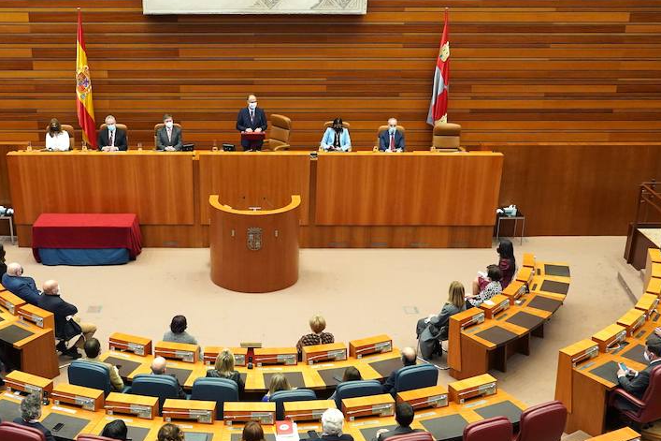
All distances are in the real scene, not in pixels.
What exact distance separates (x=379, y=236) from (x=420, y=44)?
319 centimetres

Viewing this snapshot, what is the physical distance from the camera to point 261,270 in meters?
11.0

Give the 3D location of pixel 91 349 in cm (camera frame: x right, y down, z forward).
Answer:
(-215, 116, 744)

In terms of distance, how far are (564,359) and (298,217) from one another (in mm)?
4572

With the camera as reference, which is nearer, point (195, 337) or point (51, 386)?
point (51, 386)

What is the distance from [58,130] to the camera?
12604 mm

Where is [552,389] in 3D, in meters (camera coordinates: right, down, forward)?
(2.28, 1.75, 8.98)

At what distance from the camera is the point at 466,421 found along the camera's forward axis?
6.84m

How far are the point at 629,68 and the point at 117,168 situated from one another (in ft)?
27.2

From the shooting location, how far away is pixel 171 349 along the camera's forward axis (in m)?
8.30

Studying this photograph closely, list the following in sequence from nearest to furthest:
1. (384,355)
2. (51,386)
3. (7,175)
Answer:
(51,386), (384,355), (7,175)

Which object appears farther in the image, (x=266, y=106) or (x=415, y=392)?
(x=266, y=106)

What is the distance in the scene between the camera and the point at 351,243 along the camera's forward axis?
42.6 ft

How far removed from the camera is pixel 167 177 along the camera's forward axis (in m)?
12.4

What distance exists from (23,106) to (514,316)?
862 cm

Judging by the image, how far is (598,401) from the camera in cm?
784

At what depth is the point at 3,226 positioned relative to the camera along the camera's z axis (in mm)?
12920

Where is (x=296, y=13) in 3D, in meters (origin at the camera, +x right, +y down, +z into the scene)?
(-0.54, -3.18, 13.39)

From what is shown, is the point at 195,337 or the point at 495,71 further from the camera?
the point at 495,71

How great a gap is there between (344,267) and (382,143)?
2.07 metres

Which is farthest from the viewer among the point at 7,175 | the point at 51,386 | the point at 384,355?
the point at 7,175

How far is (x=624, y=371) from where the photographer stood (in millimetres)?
7845

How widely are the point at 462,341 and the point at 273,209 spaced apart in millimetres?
3819
